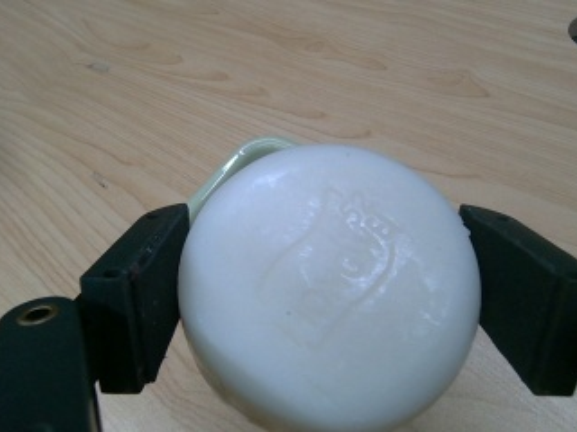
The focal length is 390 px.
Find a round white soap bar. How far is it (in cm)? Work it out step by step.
Location: (329, 272)
Edges: (179, 288), (478, 288)
Size in the image = 478 - 179 = 299 px
Actual size: about 6.1 cm
Distance = focal length * actual size / size in the image = 390 * 6.1 / 299 = 8.0 cm
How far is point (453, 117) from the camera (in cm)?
23.3
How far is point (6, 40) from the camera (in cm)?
36.6
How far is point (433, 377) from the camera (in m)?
0.072
